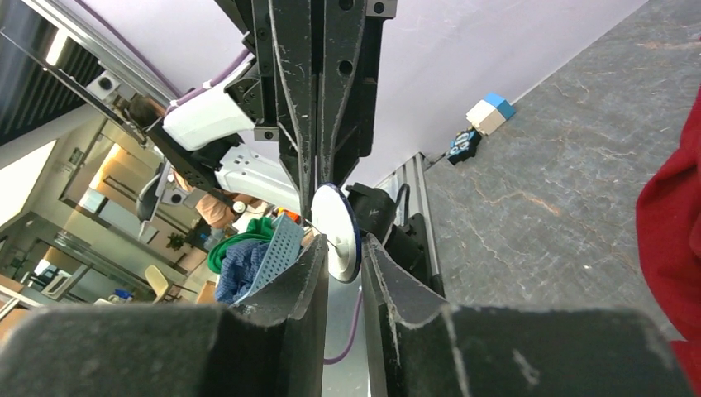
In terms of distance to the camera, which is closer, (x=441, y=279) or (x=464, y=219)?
(x=441, y=279)

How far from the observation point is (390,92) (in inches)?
28.11

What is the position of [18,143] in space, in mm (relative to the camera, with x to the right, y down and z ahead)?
(-3523, -600, 3781)

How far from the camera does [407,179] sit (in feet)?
2.455

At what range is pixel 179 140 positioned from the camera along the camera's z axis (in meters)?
0.468

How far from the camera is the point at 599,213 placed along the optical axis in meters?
0.367

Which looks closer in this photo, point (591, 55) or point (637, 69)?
point (637, 69)

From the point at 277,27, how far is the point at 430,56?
0.551 metres

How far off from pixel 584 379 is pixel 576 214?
0.425 meters

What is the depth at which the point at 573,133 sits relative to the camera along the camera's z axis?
46.9 cm

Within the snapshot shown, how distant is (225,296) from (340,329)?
0.369 meters

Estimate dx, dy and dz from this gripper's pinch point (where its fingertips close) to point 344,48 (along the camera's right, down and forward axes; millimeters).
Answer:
(-1, -95, 34)

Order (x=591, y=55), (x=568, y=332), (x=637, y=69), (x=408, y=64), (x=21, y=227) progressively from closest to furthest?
(x=568, y=332) → (x=637, y=69) → (x=591, y=55) → (x=408, y=64) → (x=21, y=227)

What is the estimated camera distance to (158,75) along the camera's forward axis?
0.732 m

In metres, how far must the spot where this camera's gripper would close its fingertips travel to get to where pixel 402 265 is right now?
0.379

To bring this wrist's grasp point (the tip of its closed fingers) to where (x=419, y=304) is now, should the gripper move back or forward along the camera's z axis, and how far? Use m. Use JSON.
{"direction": "back", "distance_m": 0.073}

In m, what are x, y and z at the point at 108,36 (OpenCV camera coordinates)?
(-0.463, -0.314, 0.682)

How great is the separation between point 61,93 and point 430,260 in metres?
4.877

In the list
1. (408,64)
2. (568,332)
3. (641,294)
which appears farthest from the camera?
(408,64)

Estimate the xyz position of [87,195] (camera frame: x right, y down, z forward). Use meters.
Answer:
(-3.318, -0.052, 4.493)

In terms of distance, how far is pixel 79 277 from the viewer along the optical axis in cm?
440.9

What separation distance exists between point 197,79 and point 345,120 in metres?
0.637

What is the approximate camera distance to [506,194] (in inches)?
19.43

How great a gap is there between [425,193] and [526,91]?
0.931ft

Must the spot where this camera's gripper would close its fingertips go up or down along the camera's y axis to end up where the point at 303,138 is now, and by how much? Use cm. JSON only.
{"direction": "up", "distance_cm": 4.7}

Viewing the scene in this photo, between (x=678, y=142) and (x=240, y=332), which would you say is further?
(x=678, y=142)

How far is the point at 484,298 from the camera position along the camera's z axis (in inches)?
16.18
